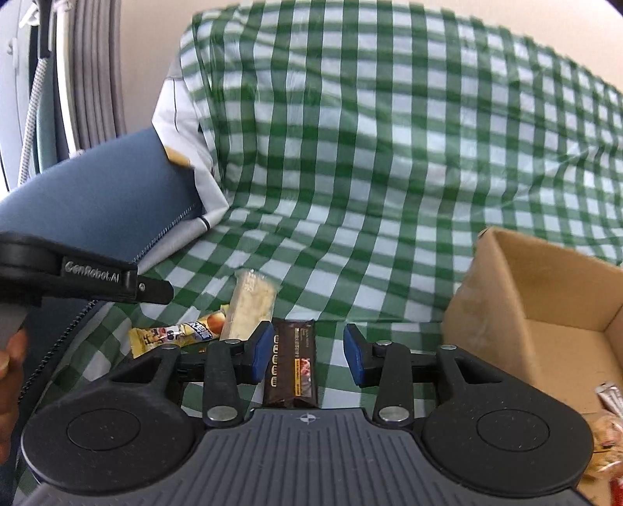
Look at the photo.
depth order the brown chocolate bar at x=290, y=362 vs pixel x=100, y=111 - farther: pixel x=100, y=111
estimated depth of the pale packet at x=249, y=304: 11 inches
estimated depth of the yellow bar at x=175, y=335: 10 inches
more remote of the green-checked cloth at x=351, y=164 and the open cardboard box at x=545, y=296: the green-checked cloth
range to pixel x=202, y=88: 16 inches
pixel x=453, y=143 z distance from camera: 16 inches
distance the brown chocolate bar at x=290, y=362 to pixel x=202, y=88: 17 inches
